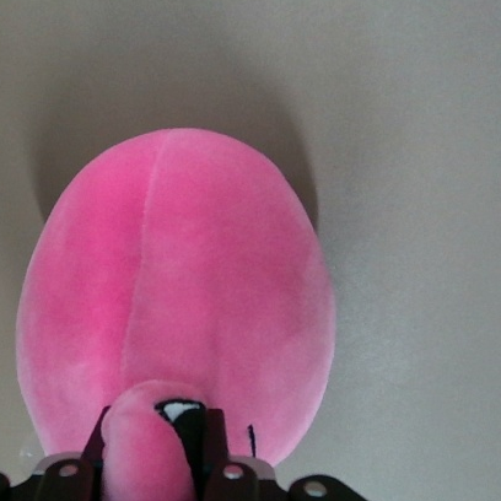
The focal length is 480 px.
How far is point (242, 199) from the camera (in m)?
0.168
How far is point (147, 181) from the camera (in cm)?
16.6
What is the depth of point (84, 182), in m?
0.175
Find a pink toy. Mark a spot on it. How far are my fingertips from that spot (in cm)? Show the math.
Where the fingertips would meet: at (161, 456), depth: about 16.4 cm
Pink toy: at (178, 280), depth: about 15.3 cm
Forward = object depth - fingertip depth = 15.3 - 16.4 = -1.1 cm
Right of the fingertips: about 0.6 cm
Down from the fingertips: about -6.1 cm
Distance = sqrt(forward^2 + right^2 + down^2) = sqrt((-1.1)^2 + 0.6^2 + (-6.1)^2) = 6.2 cm
